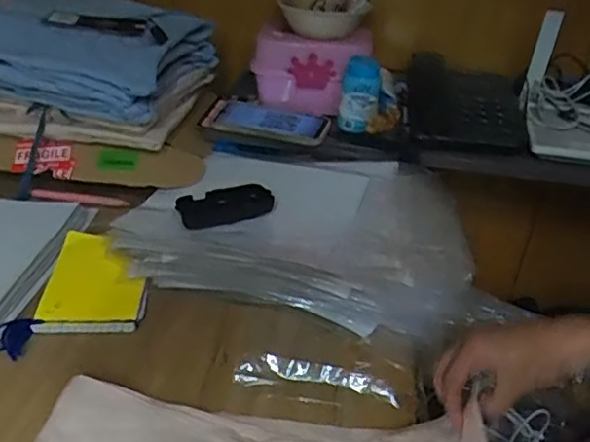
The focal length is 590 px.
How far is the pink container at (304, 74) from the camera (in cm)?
84.3
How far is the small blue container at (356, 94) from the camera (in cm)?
79.9
